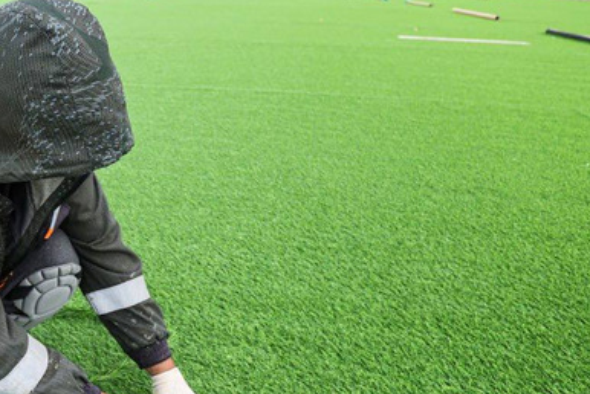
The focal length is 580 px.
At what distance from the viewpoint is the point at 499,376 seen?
1627 millimetres

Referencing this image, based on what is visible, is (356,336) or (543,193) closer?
(356,336)

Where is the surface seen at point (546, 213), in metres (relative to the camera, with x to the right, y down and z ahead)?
(1.03, 0.07, 2.67)

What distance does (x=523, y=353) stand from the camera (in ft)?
5.67

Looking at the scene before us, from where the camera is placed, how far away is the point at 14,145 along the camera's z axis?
0.86m

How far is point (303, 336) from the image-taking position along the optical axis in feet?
5.62

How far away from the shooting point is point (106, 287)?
1.38 metres

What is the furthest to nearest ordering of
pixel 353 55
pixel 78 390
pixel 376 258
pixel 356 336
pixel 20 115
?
pixel 353 55
pixel 376 258
pixel 356 336
pixel 78 390
pixel 20 115

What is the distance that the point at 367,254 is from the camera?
2204 mm

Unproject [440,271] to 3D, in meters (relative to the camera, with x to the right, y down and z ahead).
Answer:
(0.49, 0.26, 2.12)

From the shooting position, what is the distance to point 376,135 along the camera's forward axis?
366cm

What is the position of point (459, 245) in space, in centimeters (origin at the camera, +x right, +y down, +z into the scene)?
(60, 19, 233)

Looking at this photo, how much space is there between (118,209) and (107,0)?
1434cm

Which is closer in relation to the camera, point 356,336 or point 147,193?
point 356,336

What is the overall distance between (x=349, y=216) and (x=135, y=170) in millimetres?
1142

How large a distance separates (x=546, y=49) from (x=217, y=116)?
494cm

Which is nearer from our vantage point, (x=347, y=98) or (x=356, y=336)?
(x=356, y=336)

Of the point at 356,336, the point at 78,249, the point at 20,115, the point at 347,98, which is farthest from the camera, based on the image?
the point at 347,98

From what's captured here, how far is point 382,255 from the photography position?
2.20 m

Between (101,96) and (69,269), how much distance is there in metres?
0.61

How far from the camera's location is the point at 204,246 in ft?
7.17

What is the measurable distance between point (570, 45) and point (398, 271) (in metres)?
6.83

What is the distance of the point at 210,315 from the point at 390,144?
1.99 metres
